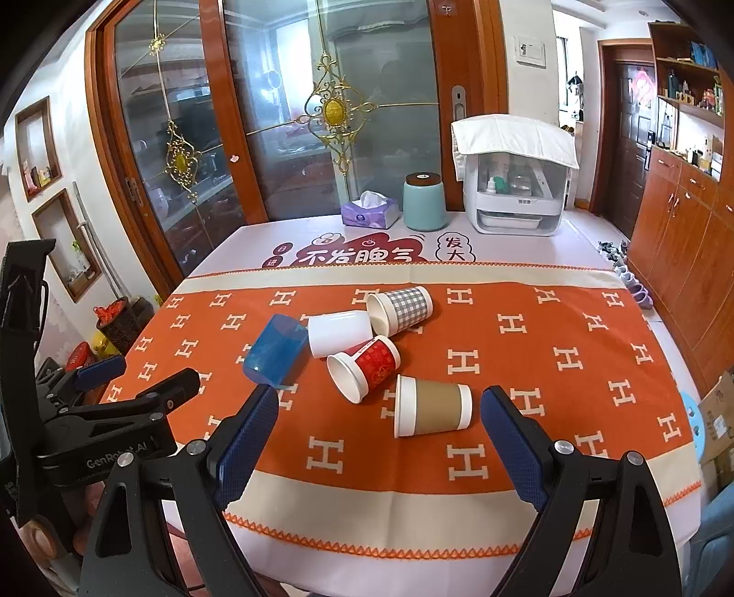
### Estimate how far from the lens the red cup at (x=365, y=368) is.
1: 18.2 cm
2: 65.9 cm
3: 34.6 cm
3

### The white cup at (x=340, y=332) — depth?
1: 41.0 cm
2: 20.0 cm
1

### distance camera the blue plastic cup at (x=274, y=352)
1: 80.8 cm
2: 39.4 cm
2

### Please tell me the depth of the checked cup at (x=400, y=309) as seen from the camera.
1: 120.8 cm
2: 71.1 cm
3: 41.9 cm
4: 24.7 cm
3

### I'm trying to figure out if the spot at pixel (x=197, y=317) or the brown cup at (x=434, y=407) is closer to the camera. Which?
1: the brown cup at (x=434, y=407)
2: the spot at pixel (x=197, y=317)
1

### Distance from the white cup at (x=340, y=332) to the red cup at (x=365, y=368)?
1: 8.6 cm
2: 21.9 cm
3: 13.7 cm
1

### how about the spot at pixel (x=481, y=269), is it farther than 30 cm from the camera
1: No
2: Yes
2

